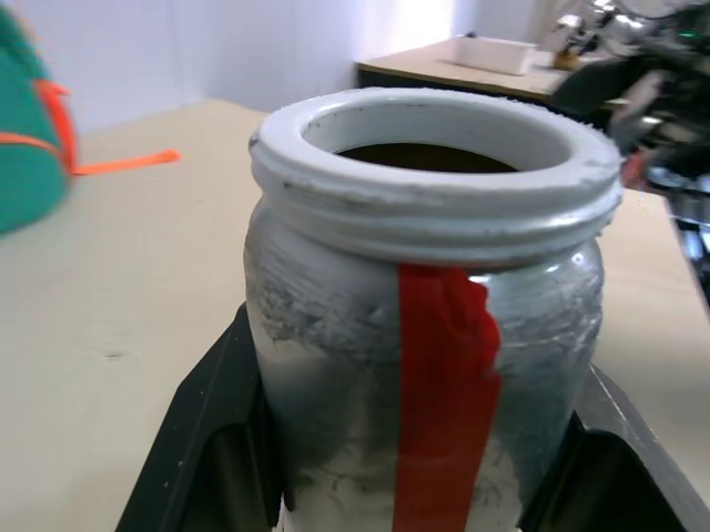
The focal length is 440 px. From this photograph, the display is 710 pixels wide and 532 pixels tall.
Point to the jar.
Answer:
[427,321]

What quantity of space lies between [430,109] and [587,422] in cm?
5.0

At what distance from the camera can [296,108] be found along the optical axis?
0.06 m

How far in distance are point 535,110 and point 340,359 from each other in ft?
0.15

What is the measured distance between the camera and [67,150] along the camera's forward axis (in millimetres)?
445

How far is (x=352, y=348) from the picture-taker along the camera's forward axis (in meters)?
0.05

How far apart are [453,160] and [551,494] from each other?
0.171ft

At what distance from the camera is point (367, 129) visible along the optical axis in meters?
0.07

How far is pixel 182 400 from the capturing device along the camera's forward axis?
61 mm

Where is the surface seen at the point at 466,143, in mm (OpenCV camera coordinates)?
(17, -19, 67)

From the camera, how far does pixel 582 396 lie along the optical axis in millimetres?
63

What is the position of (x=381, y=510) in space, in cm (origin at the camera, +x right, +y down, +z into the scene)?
(0.4, 3.4, 6.1)

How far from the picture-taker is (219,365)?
6.6cm

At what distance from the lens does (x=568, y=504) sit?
62 mm
